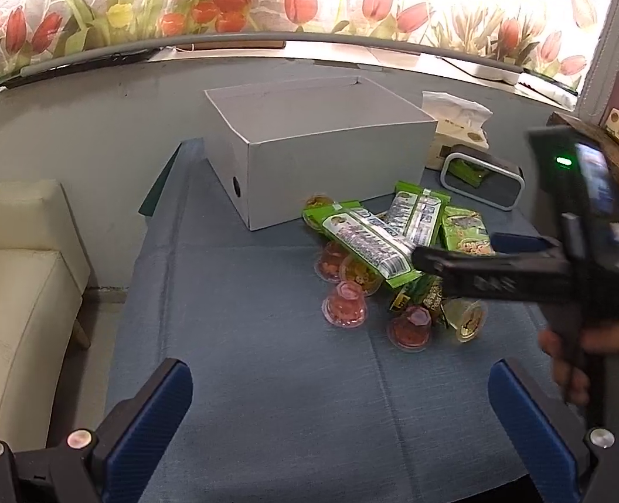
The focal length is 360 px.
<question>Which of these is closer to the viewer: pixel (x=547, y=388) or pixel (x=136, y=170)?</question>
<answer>Pixel (x=547, y=388).</answer>
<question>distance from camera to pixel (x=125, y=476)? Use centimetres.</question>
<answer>Depth: 6.6 cm.</answer>
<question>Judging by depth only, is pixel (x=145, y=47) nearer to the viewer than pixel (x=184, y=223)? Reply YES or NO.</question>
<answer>NO</answer>
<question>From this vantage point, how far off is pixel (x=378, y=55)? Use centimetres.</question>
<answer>Roughly 72.5 cm.</answer>
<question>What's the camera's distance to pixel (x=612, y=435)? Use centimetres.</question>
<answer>About 5.5 cm from the camera.</answer>
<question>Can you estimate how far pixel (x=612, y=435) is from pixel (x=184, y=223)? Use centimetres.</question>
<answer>46.6 cm or so.</answer>
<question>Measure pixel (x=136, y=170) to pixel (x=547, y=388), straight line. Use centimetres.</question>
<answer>I'd say 86.4 cm.</answer>
